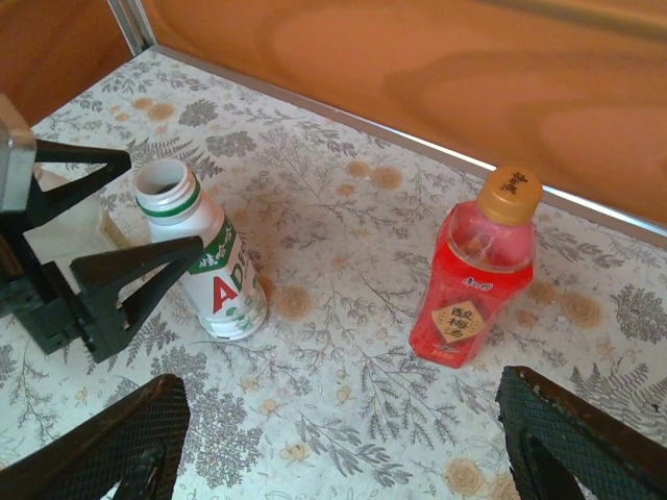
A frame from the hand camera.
Were the white bottle located at [225, 294] moved across to the gripper's other side, would it appear right of the gripper in the image?
[A] no
[B] yes
[B]
Which object has less sideways clearance from the picture's left border, the white bottle located at [225, 294] or the gold cap located at [511, 195]?
[A] the white bottle
[B] the gold cap
[A]
